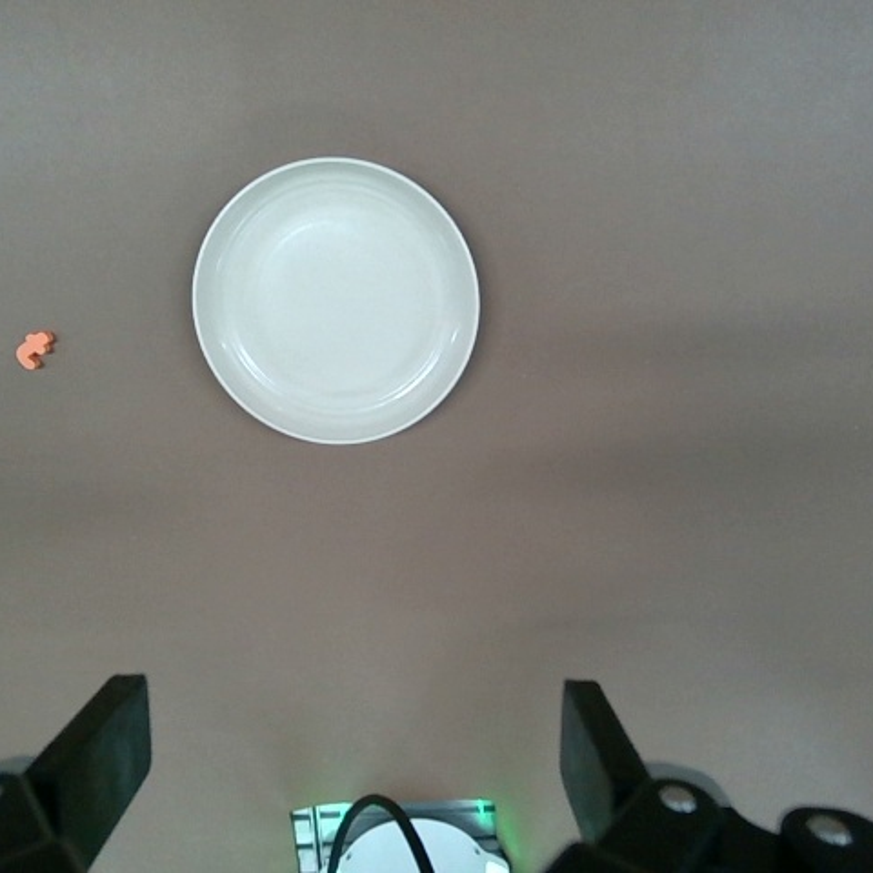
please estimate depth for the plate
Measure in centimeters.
Roughly 50.4 centimeters.
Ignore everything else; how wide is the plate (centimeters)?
Close to 19.8 centimeters.
